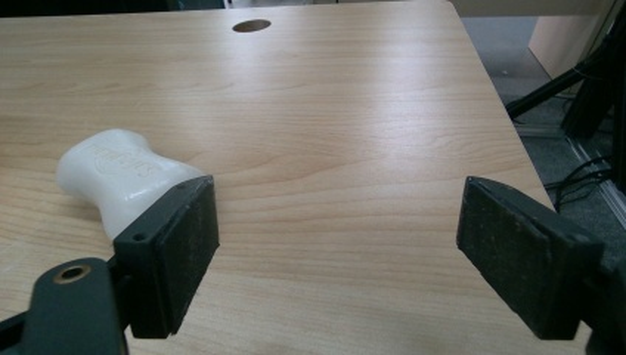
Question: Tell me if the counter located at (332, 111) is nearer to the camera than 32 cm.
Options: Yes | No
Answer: Yes

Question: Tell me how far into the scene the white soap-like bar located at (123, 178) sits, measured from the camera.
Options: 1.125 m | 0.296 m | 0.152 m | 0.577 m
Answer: 0.152 m

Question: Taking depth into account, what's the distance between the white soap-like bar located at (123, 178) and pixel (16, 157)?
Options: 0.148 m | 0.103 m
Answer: 0.148 m

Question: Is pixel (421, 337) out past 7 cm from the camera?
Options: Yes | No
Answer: Yes

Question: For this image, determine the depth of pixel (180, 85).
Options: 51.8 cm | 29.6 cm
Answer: 29.6 cm

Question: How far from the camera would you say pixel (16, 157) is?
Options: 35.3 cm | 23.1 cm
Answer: 23.1 cm

